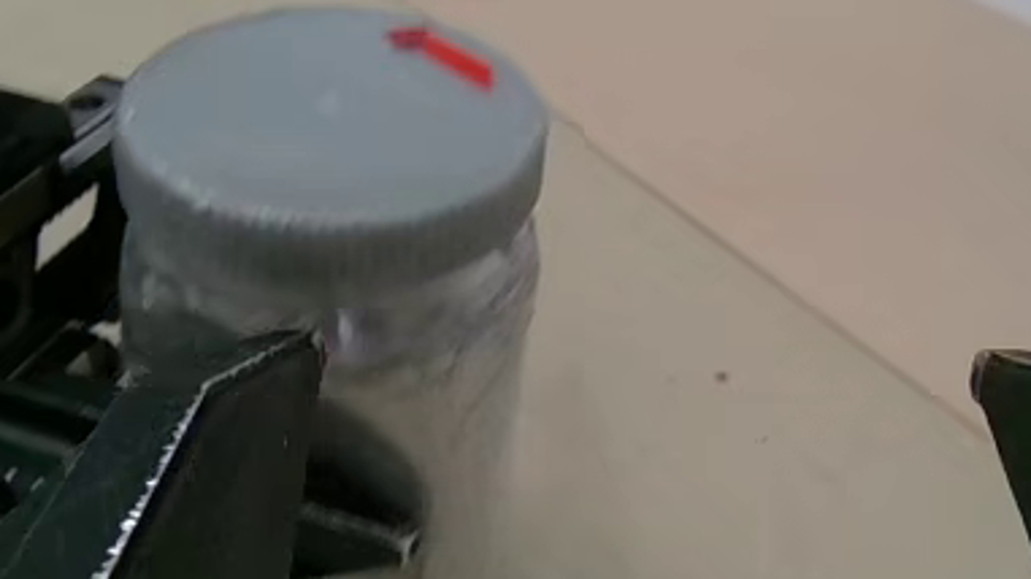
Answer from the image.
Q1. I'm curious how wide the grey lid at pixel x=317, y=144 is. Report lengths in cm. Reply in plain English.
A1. The estimated width of the grey lid at pixel x=317, y=144 is 5.5 cm.

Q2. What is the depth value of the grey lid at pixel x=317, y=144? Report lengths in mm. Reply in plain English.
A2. The grey lid at pixel x=317, y=144 appears at a camera distance of 130 mm.

